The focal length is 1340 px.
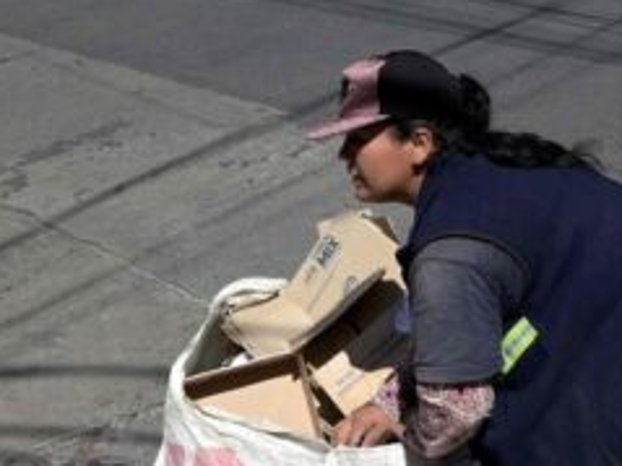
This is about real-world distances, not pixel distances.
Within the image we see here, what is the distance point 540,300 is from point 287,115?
4773 mm

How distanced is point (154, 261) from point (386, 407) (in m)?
2.88

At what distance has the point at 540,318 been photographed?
240 cm

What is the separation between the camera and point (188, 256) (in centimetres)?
554

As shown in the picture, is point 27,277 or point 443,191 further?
point 27,277

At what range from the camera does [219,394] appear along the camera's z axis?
308 cm

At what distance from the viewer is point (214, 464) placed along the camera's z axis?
2.74 m

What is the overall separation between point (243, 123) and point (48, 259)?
1.71 meters

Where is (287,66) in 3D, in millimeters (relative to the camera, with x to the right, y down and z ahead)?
(-132, -980, 7900)

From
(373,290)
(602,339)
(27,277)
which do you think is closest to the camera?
(602,339)

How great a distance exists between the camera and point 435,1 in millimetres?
9230

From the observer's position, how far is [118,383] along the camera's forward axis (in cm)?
459

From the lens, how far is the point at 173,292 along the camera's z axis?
5.24 meters

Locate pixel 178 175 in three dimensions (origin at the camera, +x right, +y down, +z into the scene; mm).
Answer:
(-612, -270, 6352)

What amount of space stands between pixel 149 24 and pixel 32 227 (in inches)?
129

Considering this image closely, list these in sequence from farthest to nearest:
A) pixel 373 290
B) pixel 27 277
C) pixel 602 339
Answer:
pixel 27 277 > pixel 373 290 > pixel 602 339

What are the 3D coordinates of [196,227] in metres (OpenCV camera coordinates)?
(-0.48, -0.02, 5.79)

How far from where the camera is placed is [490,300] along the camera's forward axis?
233 centimetres

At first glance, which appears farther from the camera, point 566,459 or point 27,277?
point 27,277

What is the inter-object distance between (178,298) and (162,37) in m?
3.69

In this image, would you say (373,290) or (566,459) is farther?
(373,290)

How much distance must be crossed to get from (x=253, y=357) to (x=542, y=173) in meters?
1.01

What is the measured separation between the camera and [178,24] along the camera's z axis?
884 centimetres
